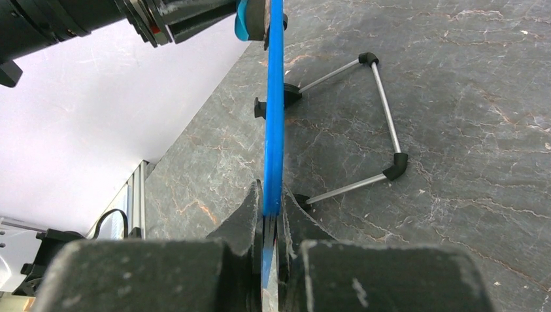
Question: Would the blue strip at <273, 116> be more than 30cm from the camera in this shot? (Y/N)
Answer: N

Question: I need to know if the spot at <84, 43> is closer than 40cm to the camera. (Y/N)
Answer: N

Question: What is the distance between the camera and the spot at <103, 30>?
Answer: About 52.6cm

